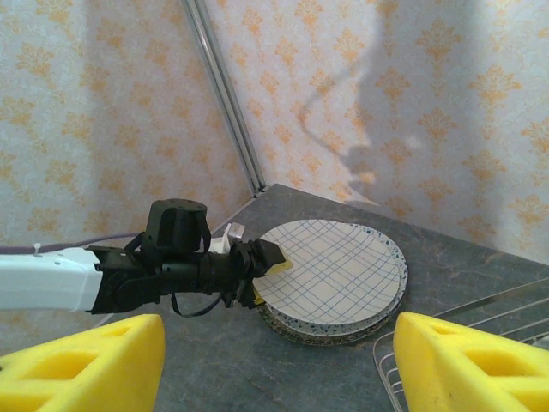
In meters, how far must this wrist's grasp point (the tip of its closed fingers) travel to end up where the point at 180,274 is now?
0.358

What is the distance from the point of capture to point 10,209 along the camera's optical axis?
59.0 cm

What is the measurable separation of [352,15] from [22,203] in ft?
2.133

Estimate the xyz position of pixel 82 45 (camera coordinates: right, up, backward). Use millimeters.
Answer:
(-354, 287, -603)

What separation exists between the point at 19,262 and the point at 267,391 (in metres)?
0.357

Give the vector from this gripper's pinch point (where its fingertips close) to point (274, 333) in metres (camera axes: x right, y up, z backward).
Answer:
(-0.005, -0.181, -0.462)

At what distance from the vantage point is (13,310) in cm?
32.2

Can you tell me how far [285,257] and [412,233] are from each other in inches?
11.42

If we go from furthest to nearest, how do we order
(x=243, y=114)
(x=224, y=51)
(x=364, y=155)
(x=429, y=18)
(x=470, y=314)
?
(x=243, y=114), (x=224, y=51), (x=364, y=155), (x=470, y=314), (x=429, y=18)

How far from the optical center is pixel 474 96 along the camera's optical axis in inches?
18.11

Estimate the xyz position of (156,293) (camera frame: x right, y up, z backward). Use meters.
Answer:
(-0.148, -0.109, -0.406)

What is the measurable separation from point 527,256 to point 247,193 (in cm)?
66.9

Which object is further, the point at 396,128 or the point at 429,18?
the point at 396,128

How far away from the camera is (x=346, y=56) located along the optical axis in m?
0.559

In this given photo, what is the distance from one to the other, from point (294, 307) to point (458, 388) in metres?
0.481

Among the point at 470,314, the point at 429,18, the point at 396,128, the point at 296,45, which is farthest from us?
the point at 296,45

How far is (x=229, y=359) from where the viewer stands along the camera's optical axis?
1.771 feet

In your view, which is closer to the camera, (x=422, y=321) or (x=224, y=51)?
(x=422, y=321)

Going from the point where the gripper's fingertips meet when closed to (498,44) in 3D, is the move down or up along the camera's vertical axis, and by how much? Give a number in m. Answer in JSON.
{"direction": "up", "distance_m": 0.230}

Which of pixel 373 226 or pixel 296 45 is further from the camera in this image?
pixel 373 226

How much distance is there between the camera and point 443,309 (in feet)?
1.678

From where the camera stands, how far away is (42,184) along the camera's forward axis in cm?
61.3

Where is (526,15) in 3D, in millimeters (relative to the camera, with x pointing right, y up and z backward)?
(281, 212, -376)

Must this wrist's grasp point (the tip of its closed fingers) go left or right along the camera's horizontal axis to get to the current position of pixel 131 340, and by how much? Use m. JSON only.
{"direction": "left", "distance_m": 0.033}

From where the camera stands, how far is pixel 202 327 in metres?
0.605

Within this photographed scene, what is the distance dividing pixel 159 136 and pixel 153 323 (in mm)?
723

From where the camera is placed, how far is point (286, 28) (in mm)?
610
